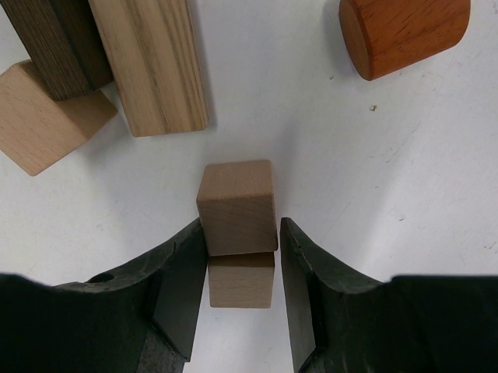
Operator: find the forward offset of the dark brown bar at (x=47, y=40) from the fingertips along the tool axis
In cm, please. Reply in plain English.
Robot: Close to 0.9 centimeters.
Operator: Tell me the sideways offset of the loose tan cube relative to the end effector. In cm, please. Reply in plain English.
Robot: Something like 6.4 centimeters left.
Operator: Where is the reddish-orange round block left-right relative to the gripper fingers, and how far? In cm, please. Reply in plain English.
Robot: Best guess: 4.9 centimeters right.
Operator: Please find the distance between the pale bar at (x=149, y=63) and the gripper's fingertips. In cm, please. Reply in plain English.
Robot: Around 8.1 centimeters to the pale bar at (x=149, y=63).
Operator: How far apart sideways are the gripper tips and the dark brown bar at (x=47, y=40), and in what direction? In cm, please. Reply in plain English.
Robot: Roughly 5.7 centimeters left.
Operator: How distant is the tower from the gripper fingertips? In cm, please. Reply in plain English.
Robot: About 2.6 centimeters straight-line.
